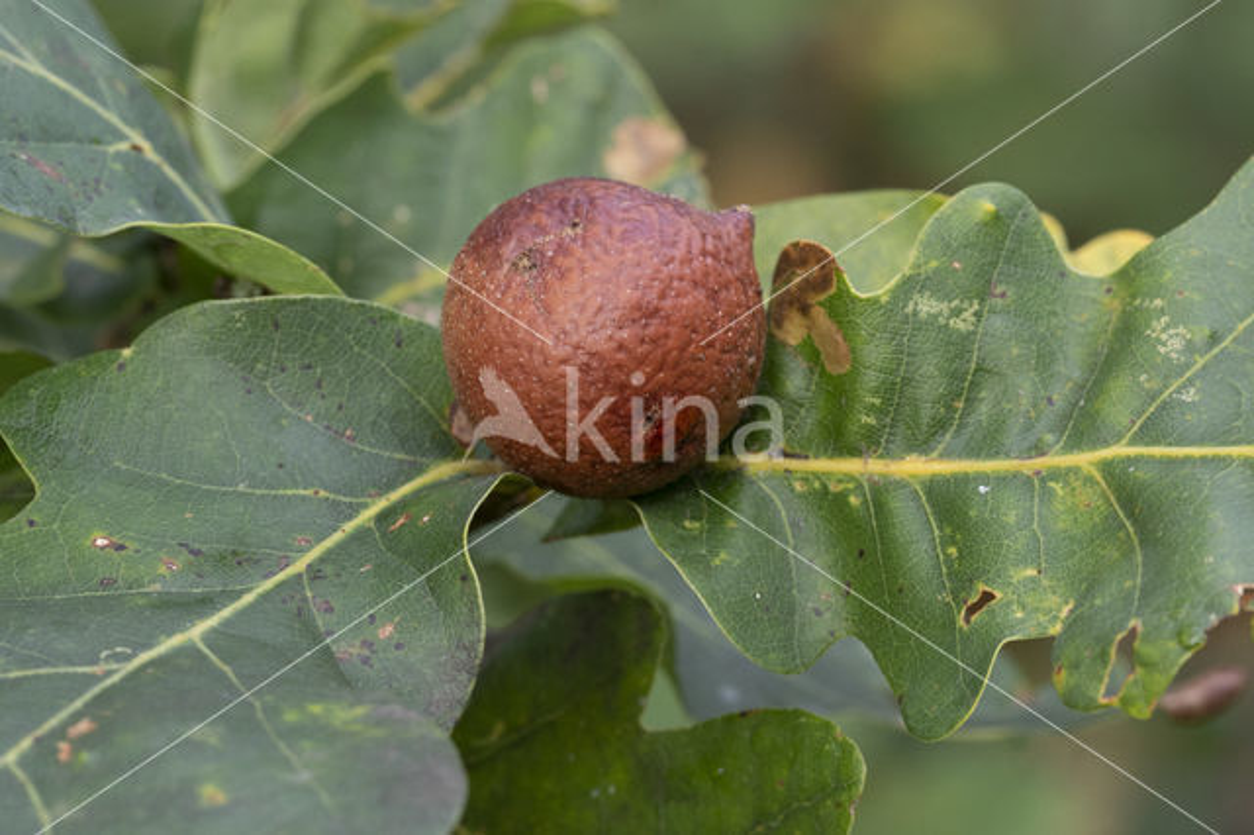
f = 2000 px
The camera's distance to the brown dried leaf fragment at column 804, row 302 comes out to 149 millimeters.
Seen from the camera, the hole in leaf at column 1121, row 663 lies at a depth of 140 millimeters.
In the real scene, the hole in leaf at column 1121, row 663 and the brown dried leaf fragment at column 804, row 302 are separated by 35 millimeters, point to point.
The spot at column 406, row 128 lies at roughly 188 millimeters from the camera.
